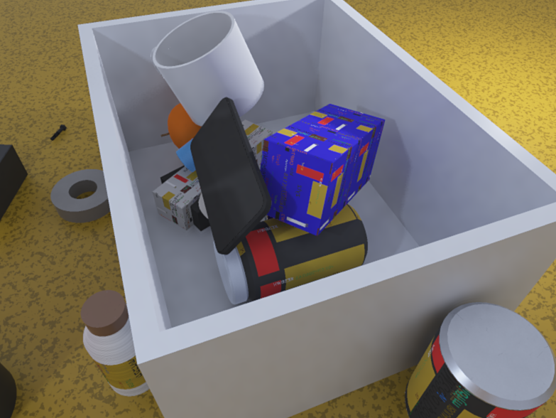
Given the bottle at (112, 342) and the surface at (354, 218), return the one closer to the camera. Answer in a sentence. Weighing the bottle at (112, 342) against the surface at (354, 218) for camera distance, the nearer is the bottle at (112, 342).
How far is the can at (482, 368) located from the jar at (291, 256)? Answer in a sentence. The distance of the can at (482, 368) from the jar at (291, 256) is about 17.4 cm.
what is distance of the surface at (216, 26) to the camera
Answer in a sentence. From the lens, the surface at (216, 26) is about 46.5 cm away.
Report the depth value at the can at (482, 368). Answer in a sentence. The can at (482, 368) sits 27.5 cm from the camera.
Estimate how far from the lens the jar at (291, 256) is. Answer in a sentence. The distance from the camera to the jar at (291, 256) is 39.1 cm.
depth of the phone at (229, 177)
Answer in a sentence. The range from the camera to the phone at (229, 177) is 37.9 cm.
Quick check: how far is the phone at (229, 177) from the bottle at (112, 342)? Answer in a sentence. Measured in 3D, the distance from the phone at (229, 177) to the bottle at (112, 342) is 15.9 cm.
Which one is deeper in the image, the surface at (304, 226) or the surface at (135, 266)? Answer in a sentence. Depth comparison of the surface at (135, 266) and the surface at (304, 226): the farther is the surface at (304, 226).
